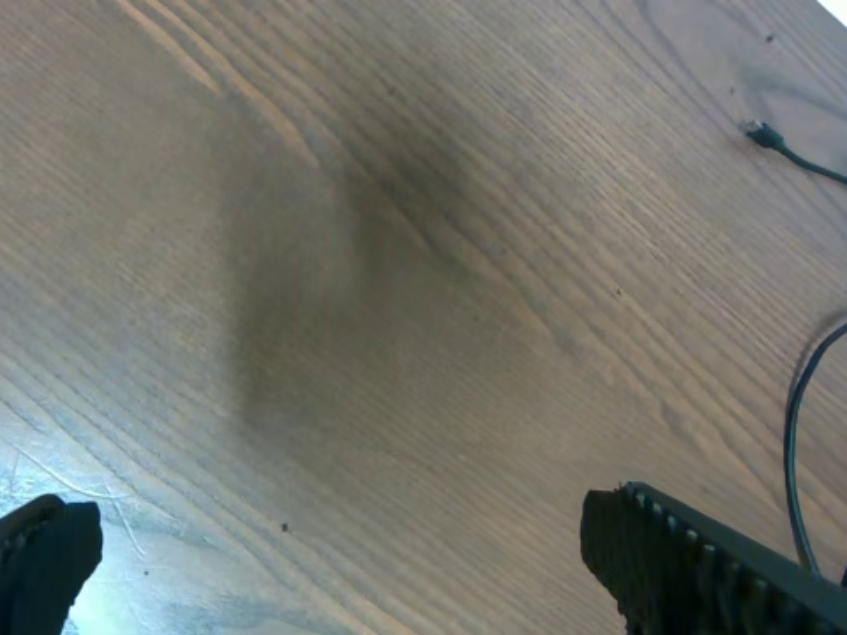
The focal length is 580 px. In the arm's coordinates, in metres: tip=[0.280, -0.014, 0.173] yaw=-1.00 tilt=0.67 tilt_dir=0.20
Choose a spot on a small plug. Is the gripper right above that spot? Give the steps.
Small plug: pixel (761, 133)
Where the gripper would land: (229, 451)
Offset right in the image ~ 0.340 m
Offset up in the image ~ 0.205 m
Image right, in the arm's axes = (cos(yaw), sin(yaw)) = (cos(-1.00), sin(-1.00)) = (0.540, -0.841)
Image up, in the arm's axes = (-sin(yaw), cos(yaw)) = (0.841, 0.540)
Move = offset right * image right + offset up * image up = 0.340 * (0.540, -0.841) + 0.205 * (0.841, 0.540) = (0.356, -0.175) m
Goal = tip + move = (0.280, -0.014) + (0.356, -0.175) = (0.636, -0.189) m
Distance to move = sqrt(0.356**2 + (-0.175)**2) = 0.397 m
Lined up (within 0.02 m)? 0.397 >= 0.02, so no
